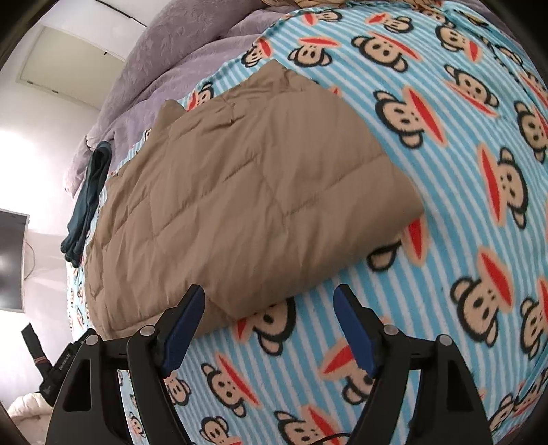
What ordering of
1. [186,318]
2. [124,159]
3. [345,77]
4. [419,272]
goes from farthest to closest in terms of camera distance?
[124,159] → [345,77] → [419,272] → [186,318]

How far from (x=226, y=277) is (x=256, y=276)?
0.073 feet

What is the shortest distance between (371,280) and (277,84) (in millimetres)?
217

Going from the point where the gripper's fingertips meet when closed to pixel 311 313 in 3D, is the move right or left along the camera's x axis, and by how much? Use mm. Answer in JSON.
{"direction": "right", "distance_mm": 35}

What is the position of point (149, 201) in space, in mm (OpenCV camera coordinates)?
(-134, -35, 206)

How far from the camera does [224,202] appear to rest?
16.2 cm

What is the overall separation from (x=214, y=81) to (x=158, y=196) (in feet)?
0.86

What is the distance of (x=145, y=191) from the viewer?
21.5cm

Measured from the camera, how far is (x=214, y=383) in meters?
0.20

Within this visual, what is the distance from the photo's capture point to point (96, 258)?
266mm

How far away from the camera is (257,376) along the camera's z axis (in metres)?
0.18

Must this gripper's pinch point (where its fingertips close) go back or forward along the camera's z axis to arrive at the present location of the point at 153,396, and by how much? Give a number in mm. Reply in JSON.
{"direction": "back", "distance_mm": 90}

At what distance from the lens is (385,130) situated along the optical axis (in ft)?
0.53

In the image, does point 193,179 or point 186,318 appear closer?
point 186,318

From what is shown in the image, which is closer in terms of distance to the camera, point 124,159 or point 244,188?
point 244,188

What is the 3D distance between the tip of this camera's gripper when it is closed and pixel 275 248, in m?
0.03

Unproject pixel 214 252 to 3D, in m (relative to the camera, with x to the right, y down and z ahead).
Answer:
(-0.040, 0.014, 0.153)

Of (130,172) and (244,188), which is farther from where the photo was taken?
(130,172)

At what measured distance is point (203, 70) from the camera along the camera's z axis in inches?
13.37

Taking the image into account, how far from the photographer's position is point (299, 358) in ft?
0.55

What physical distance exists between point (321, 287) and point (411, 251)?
8.3cm

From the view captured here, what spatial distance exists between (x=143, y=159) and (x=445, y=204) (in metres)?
0.34

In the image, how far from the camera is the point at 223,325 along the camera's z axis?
17.5 centimetres

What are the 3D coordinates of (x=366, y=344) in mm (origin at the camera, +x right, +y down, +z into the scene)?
(37, 43, 66)

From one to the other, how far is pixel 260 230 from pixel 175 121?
222 millimetres

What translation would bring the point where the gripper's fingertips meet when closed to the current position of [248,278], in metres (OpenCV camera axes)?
(-0.016, -0.005, 0.016)

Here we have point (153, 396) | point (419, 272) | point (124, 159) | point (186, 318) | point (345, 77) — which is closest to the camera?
point (153, 396)
